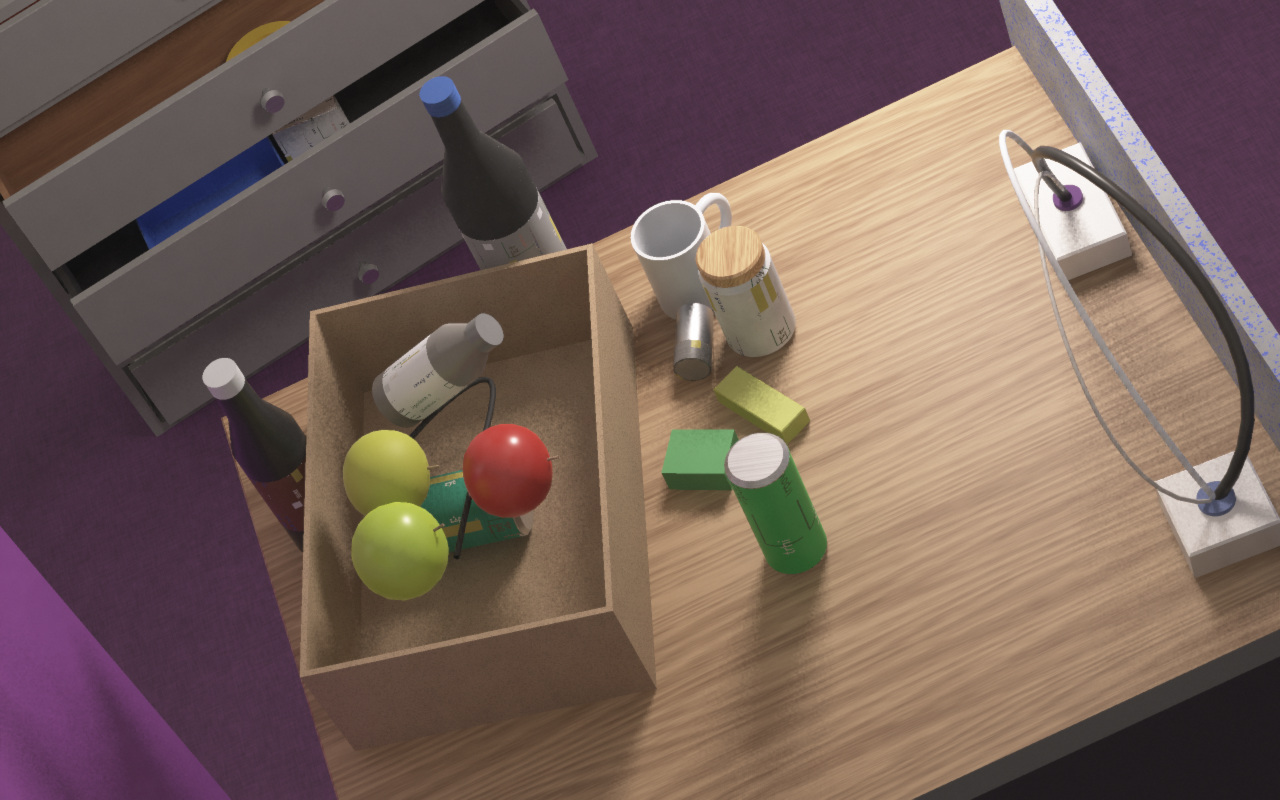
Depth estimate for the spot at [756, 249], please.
2.34 m

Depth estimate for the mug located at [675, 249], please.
2.48 m

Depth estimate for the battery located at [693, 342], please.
2.40 m

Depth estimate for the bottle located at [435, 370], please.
2.33 m

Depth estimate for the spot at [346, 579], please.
2.35 m

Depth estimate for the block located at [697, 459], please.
2.34 m

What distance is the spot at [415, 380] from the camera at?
2.34 m

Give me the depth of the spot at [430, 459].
2.45 m

